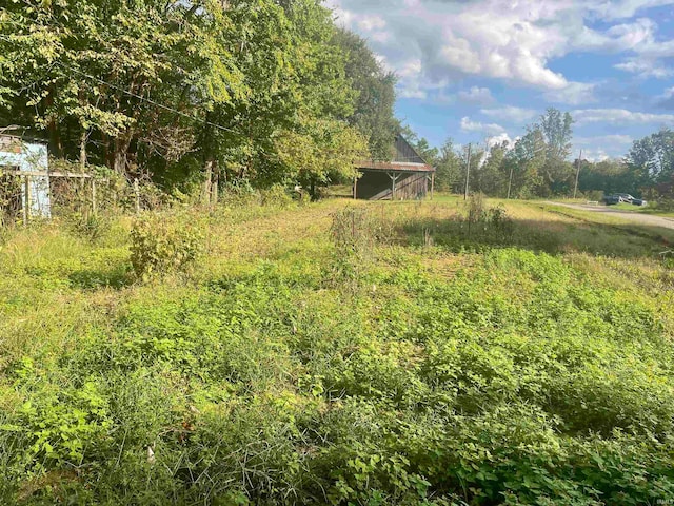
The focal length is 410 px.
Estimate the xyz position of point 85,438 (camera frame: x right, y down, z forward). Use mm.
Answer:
(-1582, 1164, 2600)

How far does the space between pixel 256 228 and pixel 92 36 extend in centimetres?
654

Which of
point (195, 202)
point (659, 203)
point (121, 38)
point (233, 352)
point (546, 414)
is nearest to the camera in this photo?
point (546, 414)

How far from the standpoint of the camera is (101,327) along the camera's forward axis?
4.27 m

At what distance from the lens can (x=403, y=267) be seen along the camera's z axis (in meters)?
8.03

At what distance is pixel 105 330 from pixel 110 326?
171 millimetres

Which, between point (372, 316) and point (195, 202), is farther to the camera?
point (195, 202)

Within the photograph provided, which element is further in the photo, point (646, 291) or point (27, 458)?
point (646, 291)

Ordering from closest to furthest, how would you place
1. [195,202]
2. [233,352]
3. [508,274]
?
[233,352], [508,274], [195,202]

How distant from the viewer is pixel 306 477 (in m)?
2.44

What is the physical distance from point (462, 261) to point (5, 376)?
766 centimetres

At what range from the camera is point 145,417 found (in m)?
2.80

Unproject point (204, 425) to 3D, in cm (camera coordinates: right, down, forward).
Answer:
(-90, 117, 281)

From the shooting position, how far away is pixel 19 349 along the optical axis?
12.0 ft

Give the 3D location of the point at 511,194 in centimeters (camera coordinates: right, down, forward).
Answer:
(2116, -710, 5009)

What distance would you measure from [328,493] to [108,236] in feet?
27.6

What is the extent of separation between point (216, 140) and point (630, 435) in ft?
55.0

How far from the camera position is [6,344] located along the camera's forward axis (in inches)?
144

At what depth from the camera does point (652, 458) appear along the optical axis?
2576 millimetres

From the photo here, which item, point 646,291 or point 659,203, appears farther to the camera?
point 659,203

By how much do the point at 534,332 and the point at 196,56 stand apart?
12.0 metres

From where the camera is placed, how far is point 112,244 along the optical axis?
8797 millimetres

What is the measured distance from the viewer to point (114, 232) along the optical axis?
9195 mm
